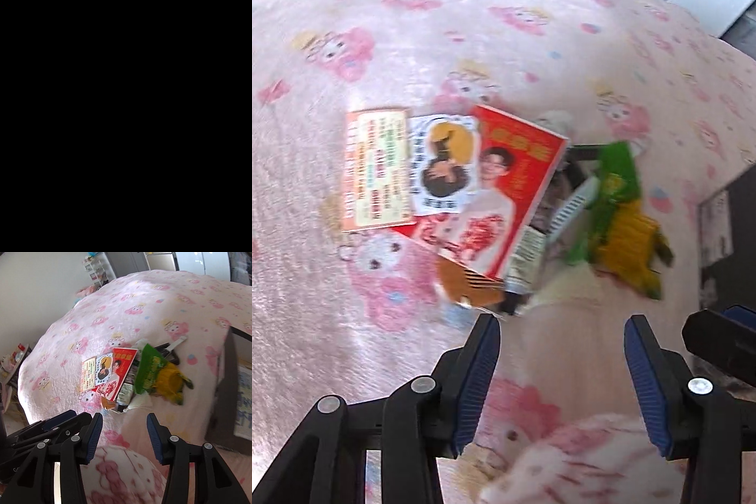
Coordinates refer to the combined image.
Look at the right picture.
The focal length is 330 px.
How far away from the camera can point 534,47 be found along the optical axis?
0.365m

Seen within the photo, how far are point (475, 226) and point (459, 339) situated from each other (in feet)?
0.270

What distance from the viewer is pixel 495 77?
0.312m

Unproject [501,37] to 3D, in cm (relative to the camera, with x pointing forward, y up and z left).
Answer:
(35.0, 26.1, 1.2)

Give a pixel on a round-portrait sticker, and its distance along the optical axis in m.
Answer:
[443, 161], 0.255 m

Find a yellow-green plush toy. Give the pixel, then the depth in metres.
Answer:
[631,248], 0.273 metres

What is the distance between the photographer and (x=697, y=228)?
0.345 m

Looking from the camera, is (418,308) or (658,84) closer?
(418,308)

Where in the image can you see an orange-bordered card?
(373, 172)

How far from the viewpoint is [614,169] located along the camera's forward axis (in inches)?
11.07

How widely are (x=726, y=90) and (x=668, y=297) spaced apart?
2.086ft

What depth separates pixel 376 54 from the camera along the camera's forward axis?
26.0 centimetres

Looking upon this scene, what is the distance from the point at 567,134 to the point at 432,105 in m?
0.137

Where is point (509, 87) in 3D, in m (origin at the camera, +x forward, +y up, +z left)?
(0.316, 0.169, -0.001)

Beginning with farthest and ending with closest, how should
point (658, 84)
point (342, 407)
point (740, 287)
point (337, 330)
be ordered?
point (658, 84)
point (740, 287)
point (337, 330)
point (342, 407)

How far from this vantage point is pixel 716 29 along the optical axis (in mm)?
1230

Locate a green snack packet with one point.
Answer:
[615, 188]

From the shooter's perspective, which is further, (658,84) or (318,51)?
(658,84)

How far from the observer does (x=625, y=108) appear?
0.383 metres

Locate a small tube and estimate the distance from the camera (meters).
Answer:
(527,258), 0.255 meters

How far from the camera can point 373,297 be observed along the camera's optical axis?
0.688 ft

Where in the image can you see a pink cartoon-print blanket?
(292, 48)

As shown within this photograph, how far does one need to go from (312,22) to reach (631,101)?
405 millimetres
